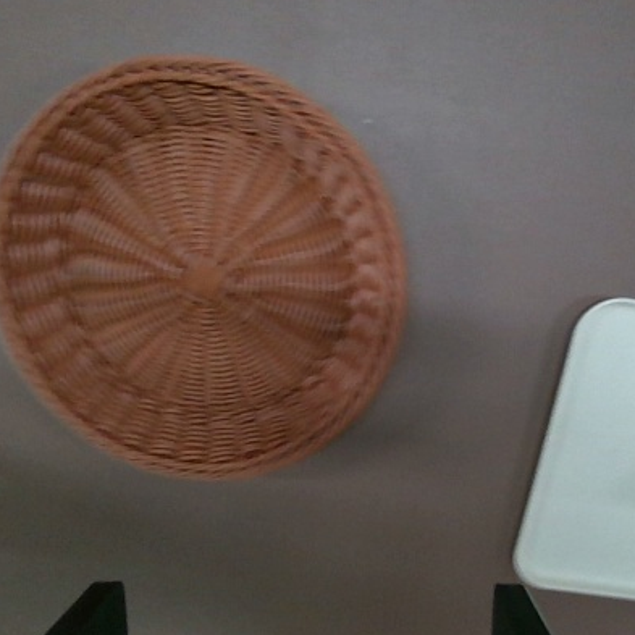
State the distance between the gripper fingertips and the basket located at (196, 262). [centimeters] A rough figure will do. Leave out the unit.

36

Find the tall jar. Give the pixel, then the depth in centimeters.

no tall jar in view

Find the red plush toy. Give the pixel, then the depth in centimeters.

not in this picture

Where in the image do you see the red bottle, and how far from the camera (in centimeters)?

no red bottle in this image

